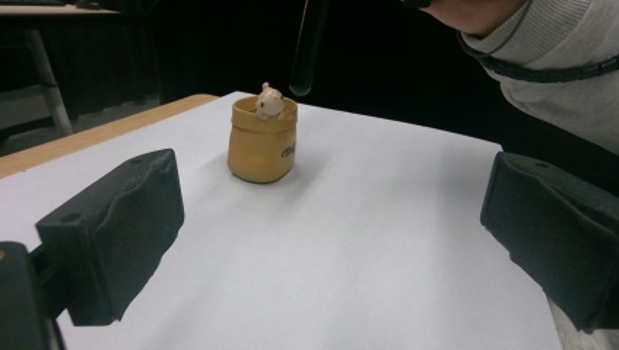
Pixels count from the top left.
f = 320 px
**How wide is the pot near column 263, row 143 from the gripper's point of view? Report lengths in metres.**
0.069 metres

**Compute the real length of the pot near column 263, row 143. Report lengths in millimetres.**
103 millimetres

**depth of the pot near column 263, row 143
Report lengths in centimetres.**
32.5 centimetres

